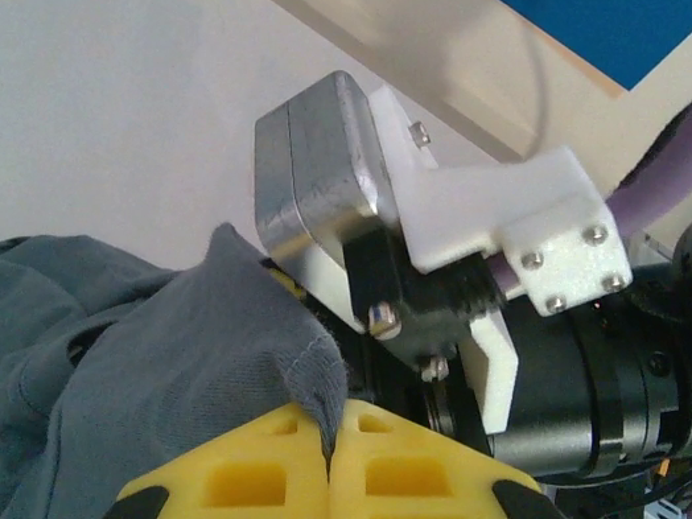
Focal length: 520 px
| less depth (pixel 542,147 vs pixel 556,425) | Pixel 556,425. |
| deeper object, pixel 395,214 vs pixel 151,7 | Pixel 151,7. |
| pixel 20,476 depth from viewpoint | 21.2 centimeters. |
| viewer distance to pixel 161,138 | 42.7 centimeters. |
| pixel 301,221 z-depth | 8.9 centimeters. |
